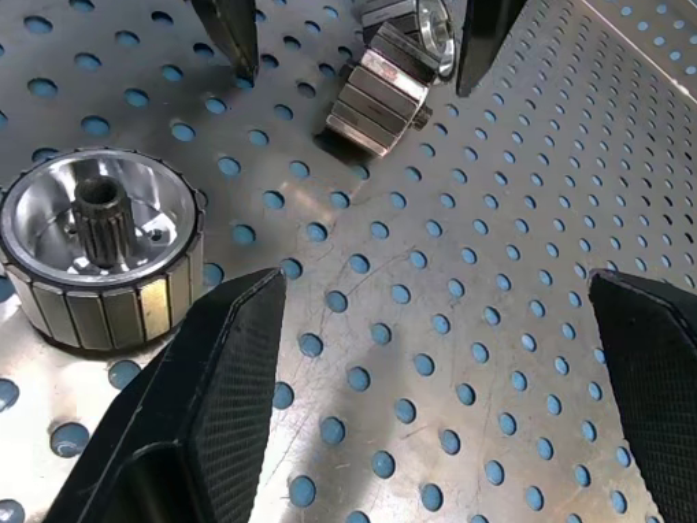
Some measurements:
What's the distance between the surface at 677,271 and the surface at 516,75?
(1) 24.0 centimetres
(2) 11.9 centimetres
2
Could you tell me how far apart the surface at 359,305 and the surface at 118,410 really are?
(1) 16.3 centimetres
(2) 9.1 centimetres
2
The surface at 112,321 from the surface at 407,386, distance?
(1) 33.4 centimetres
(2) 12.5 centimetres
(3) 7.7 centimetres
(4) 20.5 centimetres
3
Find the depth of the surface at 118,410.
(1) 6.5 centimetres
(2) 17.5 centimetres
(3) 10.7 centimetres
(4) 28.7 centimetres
1
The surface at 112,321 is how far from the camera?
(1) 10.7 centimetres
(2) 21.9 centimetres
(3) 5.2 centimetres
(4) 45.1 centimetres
1
